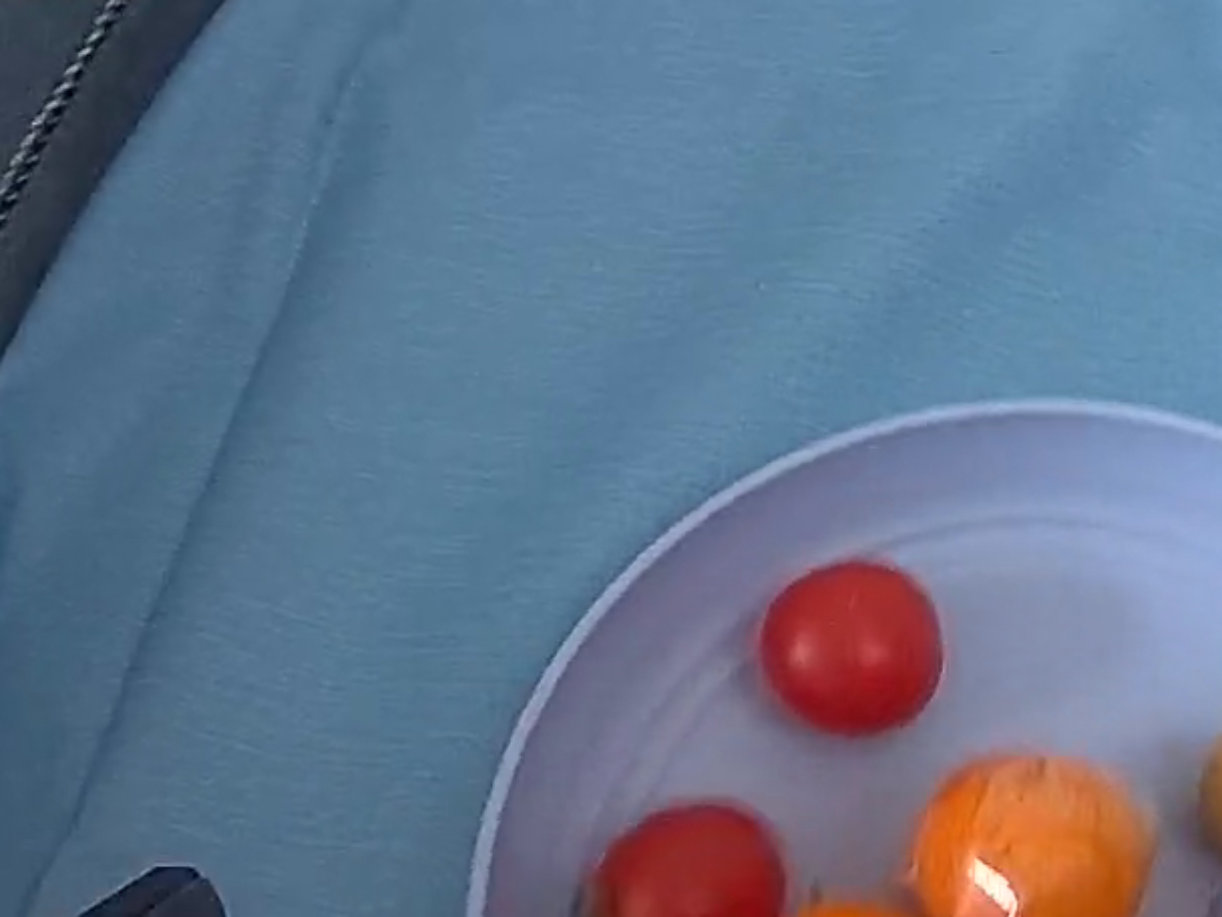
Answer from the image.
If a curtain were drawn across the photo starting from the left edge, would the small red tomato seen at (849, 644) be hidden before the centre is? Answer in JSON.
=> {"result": "no"}
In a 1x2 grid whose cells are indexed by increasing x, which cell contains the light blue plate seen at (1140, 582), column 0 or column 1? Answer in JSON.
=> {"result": "column 1"}
